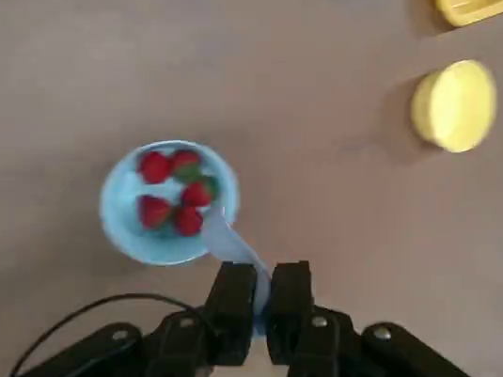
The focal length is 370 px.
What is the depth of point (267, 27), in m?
0.392
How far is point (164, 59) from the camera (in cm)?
35.3
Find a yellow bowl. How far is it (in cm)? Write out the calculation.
Location: (453, 104)
Edges: (435, 144), (476, 62)
Size in pixels = √((476 - 435)² + (144 - 62)²) = 92 px
True size ≈ 12.0 cm
Distance from the camera = focal length × true size / size in pixels = 370 × 12.0 / 92 = 48.3 cm
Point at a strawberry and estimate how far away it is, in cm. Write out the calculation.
Location: (155, 166)
Edges: (138, 167), (169, 167)
Size in pixels = 169 - 138 = 31 px
True size ≈ 2.8 cm
Distance from the camera = focal length × true size / size in pixels = 370 × 2.8 / 31 = 33.4 cm
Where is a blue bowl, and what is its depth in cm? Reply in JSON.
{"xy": [161, 246], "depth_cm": 35.8}
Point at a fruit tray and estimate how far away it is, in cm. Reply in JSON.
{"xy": [464, 1], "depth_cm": 50.1}
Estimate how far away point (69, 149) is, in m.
0.332
